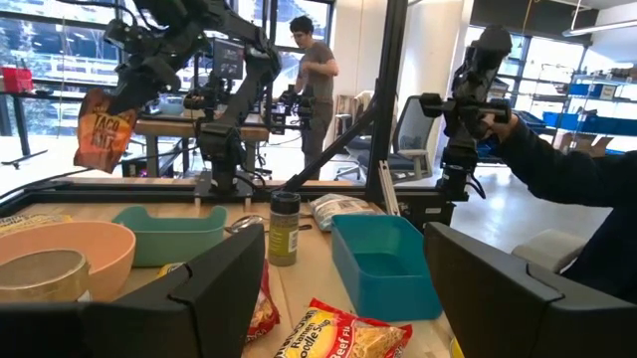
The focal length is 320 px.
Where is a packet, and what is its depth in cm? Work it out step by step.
Location: (332, 334)
Opposite edges: (295, 328), (411, 328)
Size in pixels = 411 - 295 = 116 px
Actual size ≈ 11.7 cm
Distance from the camera = focal length · actual size / size in pixels = 320 · 11.7 / 116 = 32.3 cm
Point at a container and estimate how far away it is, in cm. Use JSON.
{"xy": [376, 242], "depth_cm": 54.2}
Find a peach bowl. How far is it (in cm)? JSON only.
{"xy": [101, 239], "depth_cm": 40.0}
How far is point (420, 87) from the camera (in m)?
4.11
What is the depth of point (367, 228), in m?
0.53
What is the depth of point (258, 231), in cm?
9.8
